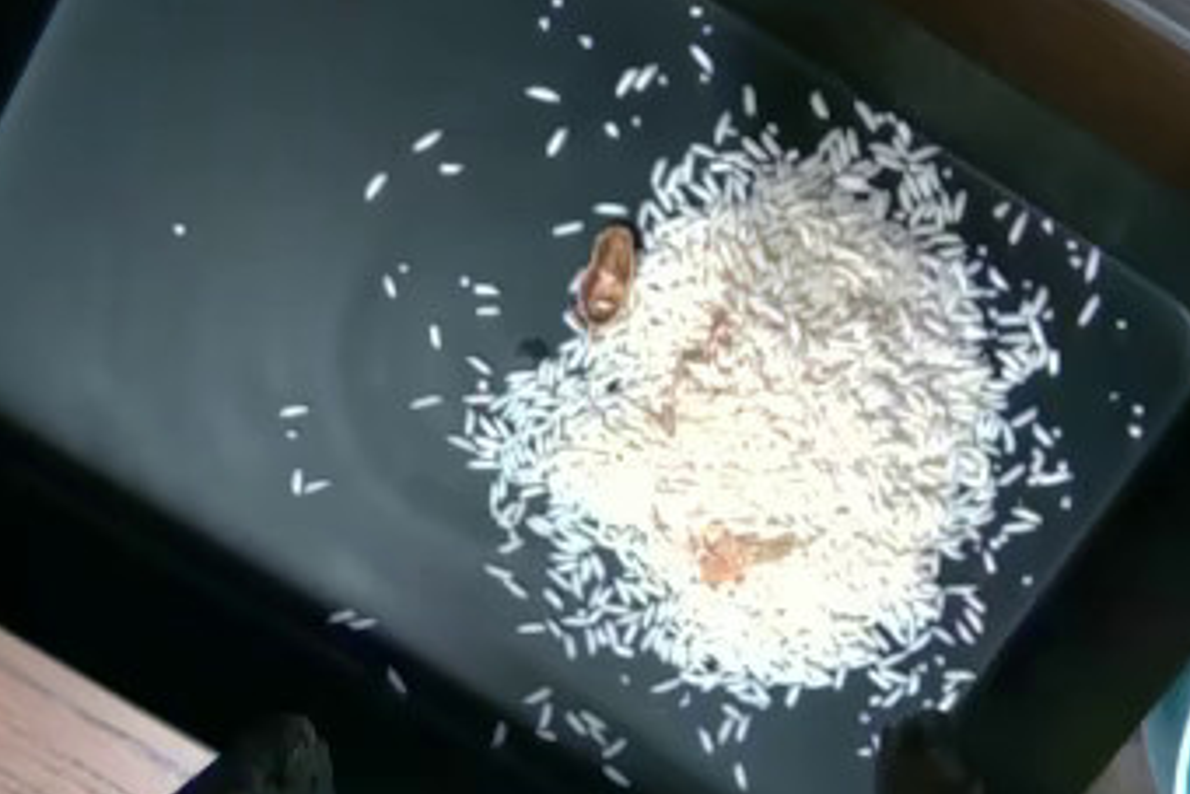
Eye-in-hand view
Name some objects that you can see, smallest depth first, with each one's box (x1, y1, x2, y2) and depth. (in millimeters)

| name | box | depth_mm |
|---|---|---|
| brown dried piece | [574, 224, 637, 329] | 242 |
| white rice pile | [462, 112, 1046, 707] | 243 |
| brown dried piece | [696, 525, 798, 588] | 249 |

